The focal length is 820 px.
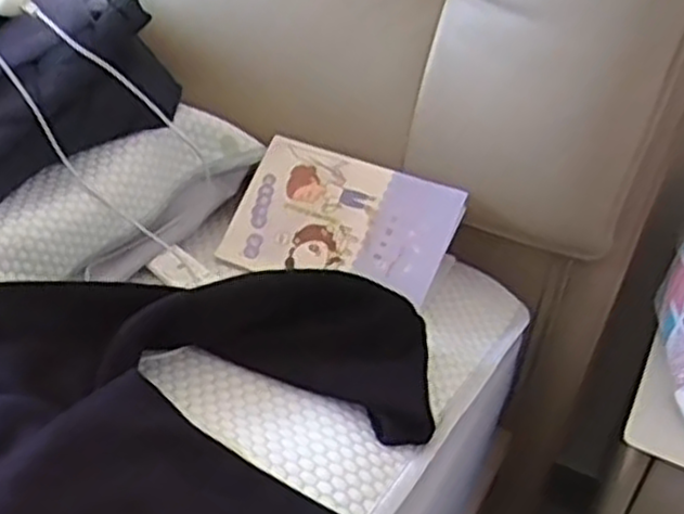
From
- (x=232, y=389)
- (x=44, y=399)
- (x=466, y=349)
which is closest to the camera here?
(x=44, y=399)

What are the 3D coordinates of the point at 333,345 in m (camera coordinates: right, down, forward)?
(-0.007, 0.069, 0.639)

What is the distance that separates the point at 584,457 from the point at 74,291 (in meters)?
0.816

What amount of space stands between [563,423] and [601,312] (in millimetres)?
326

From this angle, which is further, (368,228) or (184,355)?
(368,228)

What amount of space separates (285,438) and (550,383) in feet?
1.827

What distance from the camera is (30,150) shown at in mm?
647

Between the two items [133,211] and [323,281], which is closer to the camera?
[323,281]

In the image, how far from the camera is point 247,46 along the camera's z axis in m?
0.846

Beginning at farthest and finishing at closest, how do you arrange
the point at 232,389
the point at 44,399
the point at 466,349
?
the point at 466,349 > the point at 232,389 > the point at 44,399

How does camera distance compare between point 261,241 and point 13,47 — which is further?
point 261,241

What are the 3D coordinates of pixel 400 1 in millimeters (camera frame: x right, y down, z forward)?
(51, -225, 750)

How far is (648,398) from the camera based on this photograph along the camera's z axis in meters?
0.693

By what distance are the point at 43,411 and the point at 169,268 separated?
7.83 inches

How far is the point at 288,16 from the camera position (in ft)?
2.644

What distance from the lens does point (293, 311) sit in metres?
0.637

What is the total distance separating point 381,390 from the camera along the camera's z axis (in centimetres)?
61.5

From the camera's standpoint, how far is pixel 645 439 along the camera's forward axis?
2.206ft

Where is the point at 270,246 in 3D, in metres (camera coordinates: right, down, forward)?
(-0.068, -0.009, 0.776)

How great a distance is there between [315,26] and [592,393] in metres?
0.611

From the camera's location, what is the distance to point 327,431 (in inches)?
23.47

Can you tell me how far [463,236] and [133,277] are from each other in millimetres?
322

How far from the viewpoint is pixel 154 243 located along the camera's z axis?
2.400ft
